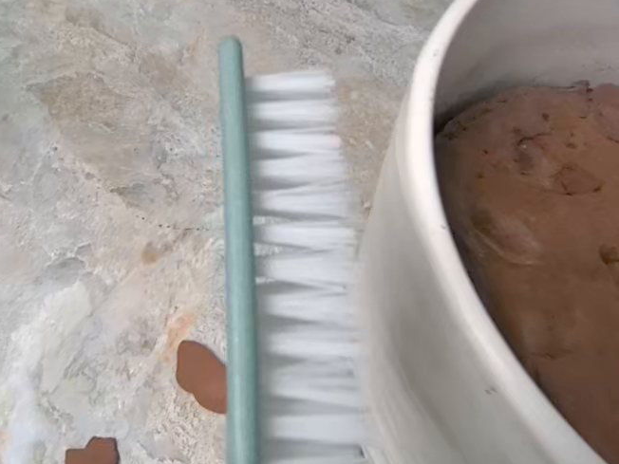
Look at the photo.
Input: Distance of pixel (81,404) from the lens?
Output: 285 millimeters
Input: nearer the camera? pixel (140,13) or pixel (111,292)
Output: Pixel (111,292)
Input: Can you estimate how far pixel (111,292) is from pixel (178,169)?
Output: 70 millimeters
